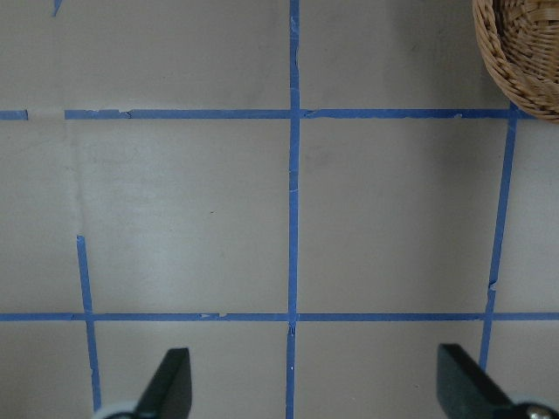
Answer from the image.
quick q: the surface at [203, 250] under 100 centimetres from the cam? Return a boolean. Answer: true
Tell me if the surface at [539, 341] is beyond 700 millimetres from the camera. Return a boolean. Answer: false
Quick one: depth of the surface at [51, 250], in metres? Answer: 0.473 metres
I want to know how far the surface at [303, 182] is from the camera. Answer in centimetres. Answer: 45.4 centimetres
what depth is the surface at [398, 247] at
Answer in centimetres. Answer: 47.1 centimetres
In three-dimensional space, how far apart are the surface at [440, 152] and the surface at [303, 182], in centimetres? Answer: 15.4 centimetres
